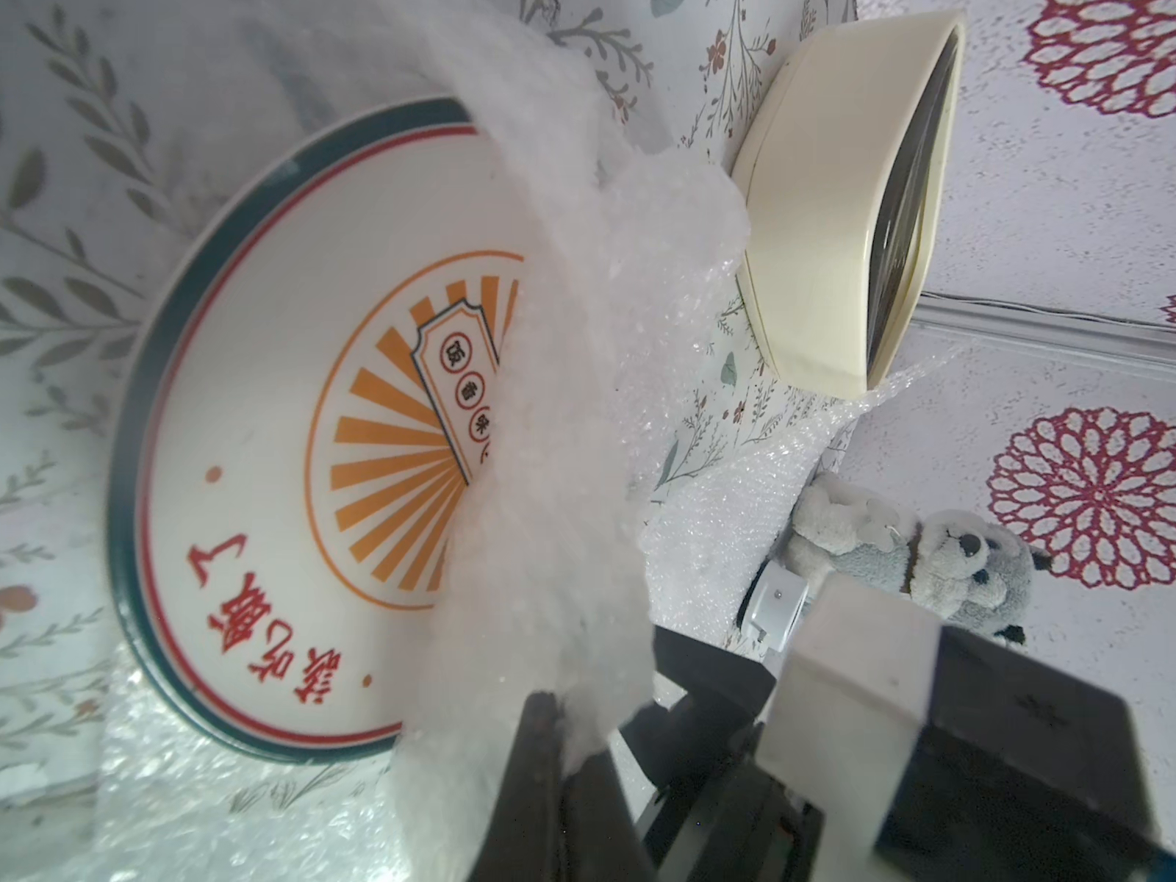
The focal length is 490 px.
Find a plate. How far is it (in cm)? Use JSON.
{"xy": [303, 436], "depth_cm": 11.4}
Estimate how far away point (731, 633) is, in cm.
51.5
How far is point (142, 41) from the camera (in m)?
0.081
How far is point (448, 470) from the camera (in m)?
0.147
